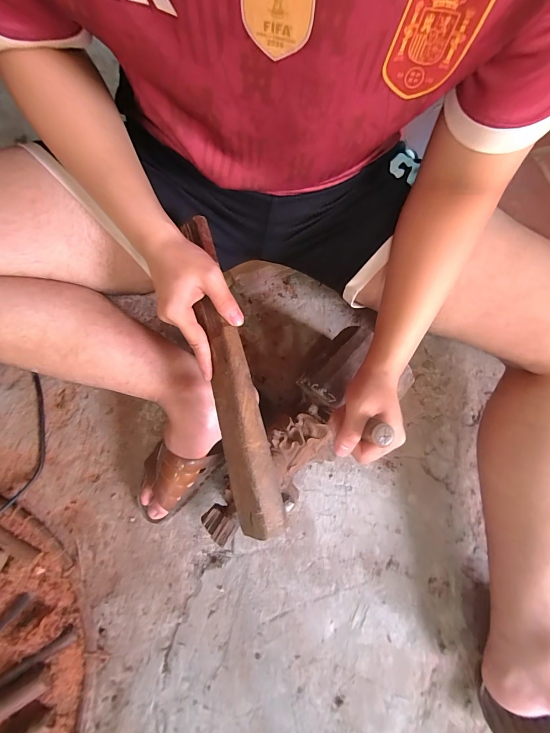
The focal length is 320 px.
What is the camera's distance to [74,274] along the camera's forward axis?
391mm

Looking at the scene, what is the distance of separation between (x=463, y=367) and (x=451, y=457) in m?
0.16

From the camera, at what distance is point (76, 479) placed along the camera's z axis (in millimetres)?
489

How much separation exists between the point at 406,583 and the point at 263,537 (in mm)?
286

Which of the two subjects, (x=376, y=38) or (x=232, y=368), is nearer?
(x=376, y=38)

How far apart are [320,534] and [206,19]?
1.815ft

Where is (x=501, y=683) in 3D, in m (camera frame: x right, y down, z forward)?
(0.271, 0.379, 0.382)

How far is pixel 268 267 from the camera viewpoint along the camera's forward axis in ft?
1.83

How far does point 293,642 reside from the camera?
1.415 ft

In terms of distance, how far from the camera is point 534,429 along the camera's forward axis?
39.2 centimetres

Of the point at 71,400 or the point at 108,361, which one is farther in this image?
the point at 71,400

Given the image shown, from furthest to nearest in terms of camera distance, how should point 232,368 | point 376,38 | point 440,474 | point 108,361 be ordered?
point 440,474, point 108,361, point 232,368, point 376,38

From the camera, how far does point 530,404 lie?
15.99 inches

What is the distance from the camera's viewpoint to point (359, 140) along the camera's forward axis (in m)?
0.28

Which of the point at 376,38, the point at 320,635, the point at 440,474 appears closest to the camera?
the point at 376,38

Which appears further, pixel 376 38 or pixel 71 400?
pixel 71 400

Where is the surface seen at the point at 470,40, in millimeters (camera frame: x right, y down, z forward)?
(123, -206, 201)

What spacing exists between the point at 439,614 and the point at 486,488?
192mm

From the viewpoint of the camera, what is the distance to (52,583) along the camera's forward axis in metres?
0.44

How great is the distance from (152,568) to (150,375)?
11.20 inches

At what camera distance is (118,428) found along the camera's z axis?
1.673 ft

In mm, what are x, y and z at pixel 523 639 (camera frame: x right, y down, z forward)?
(293, 322, 376)

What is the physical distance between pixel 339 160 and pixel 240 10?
0.448ft
